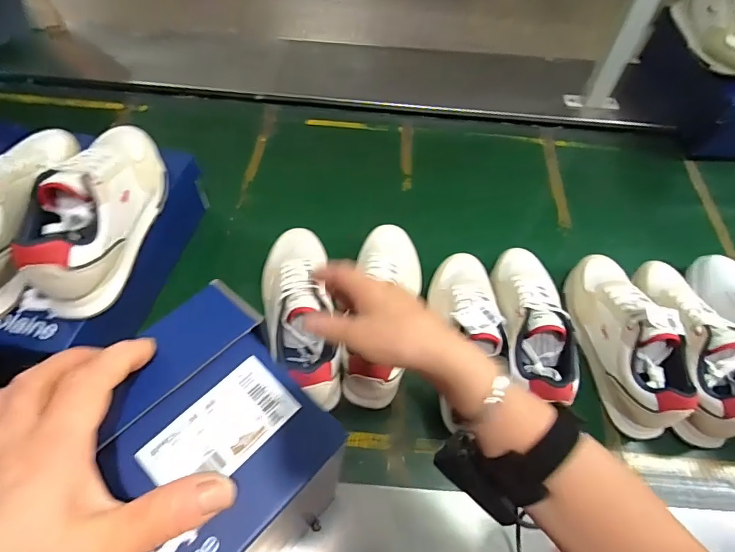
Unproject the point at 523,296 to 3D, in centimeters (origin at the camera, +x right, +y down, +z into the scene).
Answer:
(21.2, 2.8, 59.0)

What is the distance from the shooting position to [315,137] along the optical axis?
2.885 ft

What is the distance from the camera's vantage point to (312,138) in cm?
87.7

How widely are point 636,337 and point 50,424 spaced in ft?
2.009

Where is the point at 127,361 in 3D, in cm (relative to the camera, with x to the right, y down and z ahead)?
(-11.7, 4.2, 21.5)

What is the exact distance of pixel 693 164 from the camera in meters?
0.890

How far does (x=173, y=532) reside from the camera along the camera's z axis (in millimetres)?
187

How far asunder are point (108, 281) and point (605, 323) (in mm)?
653

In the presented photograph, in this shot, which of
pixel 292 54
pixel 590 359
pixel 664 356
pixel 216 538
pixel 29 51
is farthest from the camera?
pixel 292 54

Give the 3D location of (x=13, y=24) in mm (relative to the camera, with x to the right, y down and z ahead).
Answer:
(-755, -537, 937)

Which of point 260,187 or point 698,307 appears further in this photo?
point 260,187

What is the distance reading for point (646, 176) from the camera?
36.17 inches

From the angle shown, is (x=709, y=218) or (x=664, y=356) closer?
(x=664, y=356)

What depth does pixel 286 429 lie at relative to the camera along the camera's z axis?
0.227 meters

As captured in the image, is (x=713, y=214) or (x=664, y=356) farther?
(x=713, y=214)

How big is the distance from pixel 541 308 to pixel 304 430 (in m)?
0.435

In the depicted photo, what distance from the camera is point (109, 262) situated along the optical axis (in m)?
0.519

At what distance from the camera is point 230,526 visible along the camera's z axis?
0.203 metres

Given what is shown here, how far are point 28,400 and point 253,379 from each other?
0.097 meters

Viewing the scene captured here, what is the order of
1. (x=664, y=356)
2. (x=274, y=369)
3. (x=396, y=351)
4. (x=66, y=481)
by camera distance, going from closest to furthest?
(x=66, y=481), (x=274, y=369), (x=396, y=351), (x=664, y=356)

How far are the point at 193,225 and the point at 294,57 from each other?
2.126ft

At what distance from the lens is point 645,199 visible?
906 millimetres

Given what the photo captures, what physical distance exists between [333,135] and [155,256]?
42.8cm
